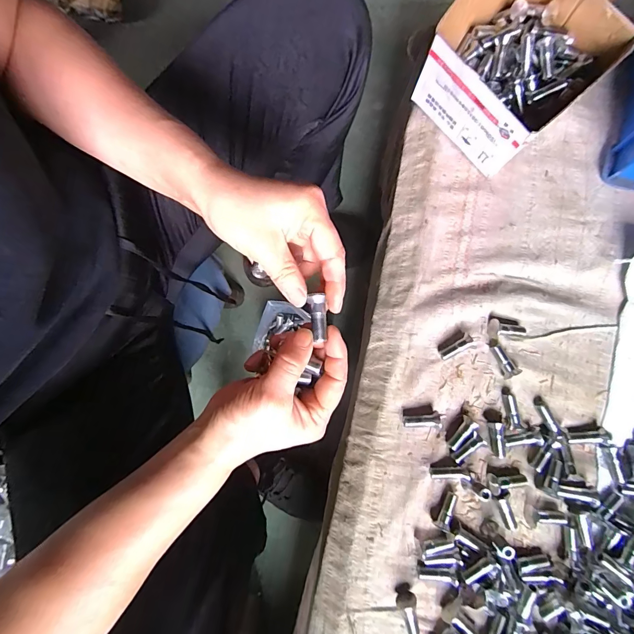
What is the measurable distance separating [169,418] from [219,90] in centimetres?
33.1

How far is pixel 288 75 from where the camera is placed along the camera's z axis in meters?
0.342

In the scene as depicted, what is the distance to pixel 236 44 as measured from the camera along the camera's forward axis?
33.8 cm

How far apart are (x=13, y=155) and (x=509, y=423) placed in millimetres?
442

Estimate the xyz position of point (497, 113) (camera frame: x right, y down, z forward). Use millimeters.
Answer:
(165, -186, 329)

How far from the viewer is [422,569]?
35.2cm

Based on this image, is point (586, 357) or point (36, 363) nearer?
point (36, 363)

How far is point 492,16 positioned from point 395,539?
55.1 cm

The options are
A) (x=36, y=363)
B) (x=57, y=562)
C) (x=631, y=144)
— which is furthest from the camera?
(x=631, y=144)

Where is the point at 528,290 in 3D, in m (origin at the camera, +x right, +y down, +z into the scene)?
(0.228, -0.028, 0.389)

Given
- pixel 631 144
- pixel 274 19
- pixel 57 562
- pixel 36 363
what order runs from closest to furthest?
pixel 57 562, pixel 36 363, pixel 274 19, pixel 631 144

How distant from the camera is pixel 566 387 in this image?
376 mm

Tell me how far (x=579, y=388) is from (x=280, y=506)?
48.5 cm

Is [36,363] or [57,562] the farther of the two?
[36,363]

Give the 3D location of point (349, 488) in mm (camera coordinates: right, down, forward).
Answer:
(35, 181, 383)

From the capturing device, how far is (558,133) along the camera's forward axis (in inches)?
16.19

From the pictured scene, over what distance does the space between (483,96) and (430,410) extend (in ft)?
0.996

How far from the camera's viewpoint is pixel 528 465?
0.366 m

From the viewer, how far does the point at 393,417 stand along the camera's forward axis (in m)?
0.371

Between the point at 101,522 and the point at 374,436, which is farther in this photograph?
the point at 374,436

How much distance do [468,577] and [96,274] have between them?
0.430 metres

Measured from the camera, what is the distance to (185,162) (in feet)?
0.760

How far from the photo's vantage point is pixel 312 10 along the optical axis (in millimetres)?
326
